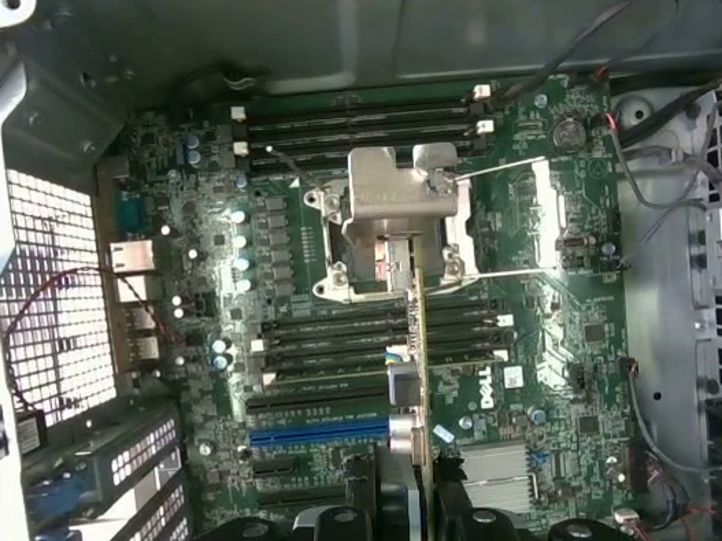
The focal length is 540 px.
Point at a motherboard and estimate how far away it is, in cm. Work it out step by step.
Location: (270, 284)
Endpoints: (130, 329), (622, 298)
Span in the image = √((622 − 130)² + (329 − 298)²) = 493 px
True span ≈ 30.3 cm
Depth = focal length × true span ÷ span in the image = 540 × 30.3 ÷ 493 = 33.2 cm
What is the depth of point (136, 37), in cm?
24.4
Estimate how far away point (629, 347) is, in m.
0.356
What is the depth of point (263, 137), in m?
0.325
